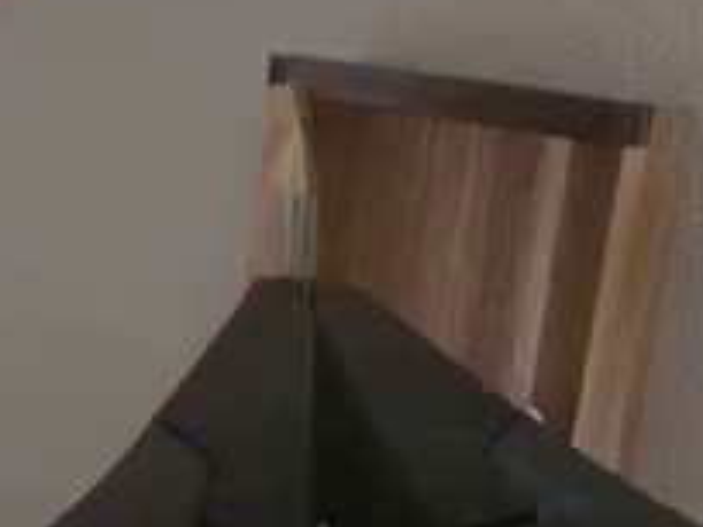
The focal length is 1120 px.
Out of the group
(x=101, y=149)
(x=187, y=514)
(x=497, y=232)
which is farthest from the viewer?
(x=101, y=149)

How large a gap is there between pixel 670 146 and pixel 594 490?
191 mm

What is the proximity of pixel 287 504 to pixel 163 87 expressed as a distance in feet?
0.790

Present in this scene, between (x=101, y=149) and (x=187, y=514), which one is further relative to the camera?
(x=101, y=149)

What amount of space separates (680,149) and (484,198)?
0.043m

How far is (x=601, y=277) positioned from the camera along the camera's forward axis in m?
0.258

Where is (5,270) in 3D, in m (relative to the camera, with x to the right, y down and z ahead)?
(-0.101, 0.002, 0.318)

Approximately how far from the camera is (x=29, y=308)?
1.039 ft

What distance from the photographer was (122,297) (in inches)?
12.01

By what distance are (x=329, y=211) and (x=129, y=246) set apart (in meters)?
0.065

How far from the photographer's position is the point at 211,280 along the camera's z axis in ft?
0.969

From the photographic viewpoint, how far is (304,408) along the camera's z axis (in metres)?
0.078

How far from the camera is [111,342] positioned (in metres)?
0.308

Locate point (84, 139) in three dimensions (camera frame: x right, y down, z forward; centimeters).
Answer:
(-7.5, -3.5, 30.4)

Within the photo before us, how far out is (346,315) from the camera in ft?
0.320

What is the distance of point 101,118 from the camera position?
301 mm

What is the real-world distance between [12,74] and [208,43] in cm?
6.4

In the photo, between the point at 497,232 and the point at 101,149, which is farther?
the point at 101,149

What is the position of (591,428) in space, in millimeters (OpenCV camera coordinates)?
(52, 36, 263)

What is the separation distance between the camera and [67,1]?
11.83 inches

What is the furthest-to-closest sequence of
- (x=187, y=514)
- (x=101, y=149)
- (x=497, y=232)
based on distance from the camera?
1. (x=101, y=149)
2. (x=497, y=232)
3. (x=187, y=514)

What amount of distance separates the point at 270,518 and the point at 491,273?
0.672 feet
